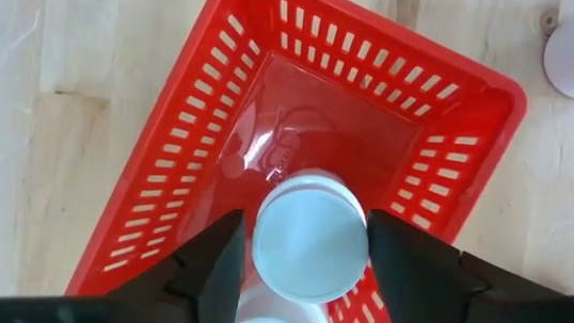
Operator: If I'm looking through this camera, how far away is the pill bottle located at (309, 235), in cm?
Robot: The pill bottle located at (309, 235) sits about 9.1 cm away.
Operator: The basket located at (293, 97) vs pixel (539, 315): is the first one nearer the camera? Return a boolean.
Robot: false
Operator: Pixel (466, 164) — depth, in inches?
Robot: Roughly 4.8 in.
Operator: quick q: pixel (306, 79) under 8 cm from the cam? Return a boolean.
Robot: false
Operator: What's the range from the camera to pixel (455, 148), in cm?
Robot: Maybe 13.5 cm.
